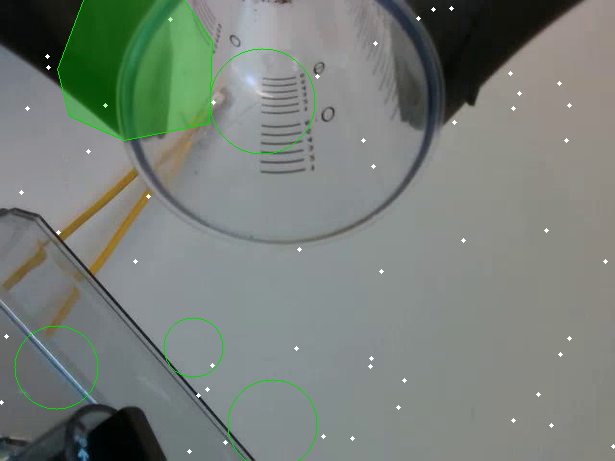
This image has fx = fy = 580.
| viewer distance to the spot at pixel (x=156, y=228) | 94.4 cm. |
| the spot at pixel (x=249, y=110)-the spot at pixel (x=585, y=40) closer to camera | The spot at pixel (x=249, y=110). |
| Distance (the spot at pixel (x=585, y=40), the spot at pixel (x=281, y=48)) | 81.8 cm. |
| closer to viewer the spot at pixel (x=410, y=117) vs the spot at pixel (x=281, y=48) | The spot at pixel (x=410, y=117). |
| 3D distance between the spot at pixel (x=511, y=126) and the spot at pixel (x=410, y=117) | 80.9 cm. |
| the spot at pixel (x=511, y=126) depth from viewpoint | 85.7 cm. |
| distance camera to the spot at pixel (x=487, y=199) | 86.8 cm. |
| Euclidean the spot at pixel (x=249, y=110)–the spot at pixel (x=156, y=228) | 83.4 cm. |
